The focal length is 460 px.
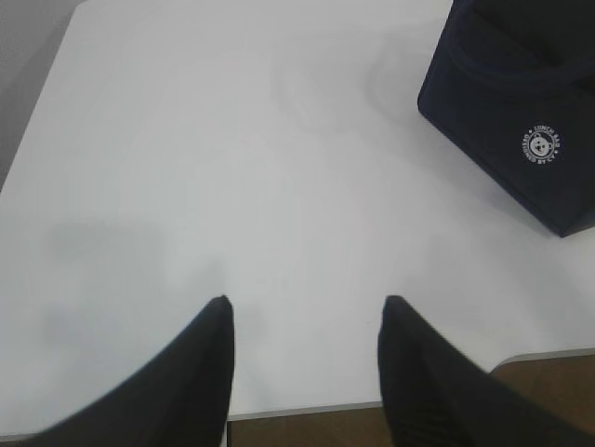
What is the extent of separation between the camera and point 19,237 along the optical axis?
0.406 metres

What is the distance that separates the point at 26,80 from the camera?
65.7cm

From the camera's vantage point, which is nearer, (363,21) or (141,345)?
(141,345)

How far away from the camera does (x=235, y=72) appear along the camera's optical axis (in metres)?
0.555

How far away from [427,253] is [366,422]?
0.152 meters

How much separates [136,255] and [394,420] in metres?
0.334

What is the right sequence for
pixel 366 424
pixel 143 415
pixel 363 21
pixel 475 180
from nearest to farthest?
1. pixel 143 415
2. pixel 366 424
3. pixel 475 180
4. pixel 363 21

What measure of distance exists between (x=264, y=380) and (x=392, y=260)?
0.148 metres

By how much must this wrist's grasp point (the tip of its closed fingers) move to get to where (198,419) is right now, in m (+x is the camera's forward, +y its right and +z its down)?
(-0.035, -0.021, 0.003)

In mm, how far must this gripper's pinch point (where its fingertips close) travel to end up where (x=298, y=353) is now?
239

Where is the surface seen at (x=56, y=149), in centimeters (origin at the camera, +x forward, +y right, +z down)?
(47.1, -24.6, -6.0)

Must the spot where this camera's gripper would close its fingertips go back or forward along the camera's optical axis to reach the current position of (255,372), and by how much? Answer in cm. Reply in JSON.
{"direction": "forward", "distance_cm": 21.9}

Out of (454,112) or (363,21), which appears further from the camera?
(363,21)

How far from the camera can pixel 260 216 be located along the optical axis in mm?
425

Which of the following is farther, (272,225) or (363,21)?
(363,21)

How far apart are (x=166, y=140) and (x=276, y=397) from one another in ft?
0.935

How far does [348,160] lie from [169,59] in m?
0.267

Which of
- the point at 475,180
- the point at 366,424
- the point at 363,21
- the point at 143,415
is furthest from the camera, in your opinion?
the point at 363,21

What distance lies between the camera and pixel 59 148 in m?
0.472

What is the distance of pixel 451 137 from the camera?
48.3 cm

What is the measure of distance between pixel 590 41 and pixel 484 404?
340 mm

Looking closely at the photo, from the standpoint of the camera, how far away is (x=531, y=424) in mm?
66

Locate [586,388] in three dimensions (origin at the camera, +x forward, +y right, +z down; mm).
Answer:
(337, 211, 132)

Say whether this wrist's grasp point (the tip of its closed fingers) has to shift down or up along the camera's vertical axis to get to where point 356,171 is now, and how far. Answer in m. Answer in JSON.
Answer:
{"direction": "up", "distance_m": 0.072}

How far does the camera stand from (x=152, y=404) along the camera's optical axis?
0.236 feet

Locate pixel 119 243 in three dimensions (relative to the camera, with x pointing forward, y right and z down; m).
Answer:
(0.403, -0.156, 0.031)

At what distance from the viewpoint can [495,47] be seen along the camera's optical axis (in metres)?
0.386
